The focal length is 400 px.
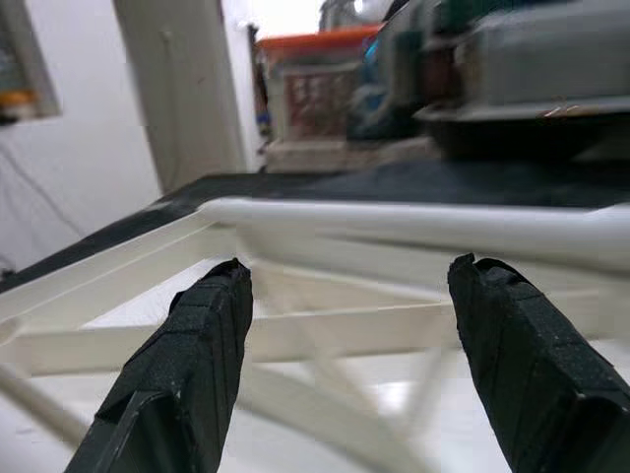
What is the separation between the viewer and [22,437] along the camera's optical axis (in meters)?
0.19

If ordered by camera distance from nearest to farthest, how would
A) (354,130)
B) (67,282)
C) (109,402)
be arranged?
(109,402) < (67,282) < (354,130)

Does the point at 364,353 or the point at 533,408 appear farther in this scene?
the point at 364,353

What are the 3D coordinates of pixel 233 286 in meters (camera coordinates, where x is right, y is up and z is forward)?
(-0.018, -0.012, 0.093)

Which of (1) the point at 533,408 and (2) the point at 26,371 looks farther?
(2) the point at 26,371

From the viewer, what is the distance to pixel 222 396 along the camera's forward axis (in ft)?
0.26

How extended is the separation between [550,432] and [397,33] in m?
1.03

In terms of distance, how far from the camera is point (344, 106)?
3.370 feet

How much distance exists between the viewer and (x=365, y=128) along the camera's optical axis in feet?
3.33

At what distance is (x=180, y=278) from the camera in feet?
1.29

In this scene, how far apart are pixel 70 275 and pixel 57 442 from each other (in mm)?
195

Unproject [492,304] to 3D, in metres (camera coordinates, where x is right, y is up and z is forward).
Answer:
(0.037, -0.014, 0.082)

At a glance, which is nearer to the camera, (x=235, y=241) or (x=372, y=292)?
(x=372, y=292)

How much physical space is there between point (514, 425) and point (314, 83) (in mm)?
1043

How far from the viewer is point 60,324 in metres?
0.30

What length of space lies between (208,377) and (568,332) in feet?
0.21

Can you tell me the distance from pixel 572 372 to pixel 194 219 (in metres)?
0.44

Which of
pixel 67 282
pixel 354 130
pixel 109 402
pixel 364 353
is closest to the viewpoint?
pixel 109 402

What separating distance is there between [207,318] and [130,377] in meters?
0.02

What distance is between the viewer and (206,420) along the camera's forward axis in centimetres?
7.1

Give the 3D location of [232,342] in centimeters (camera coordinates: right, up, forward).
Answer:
(-1.8, -2.4, 8.8)

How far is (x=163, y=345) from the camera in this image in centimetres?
7.0

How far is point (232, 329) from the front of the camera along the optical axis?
8.9cm
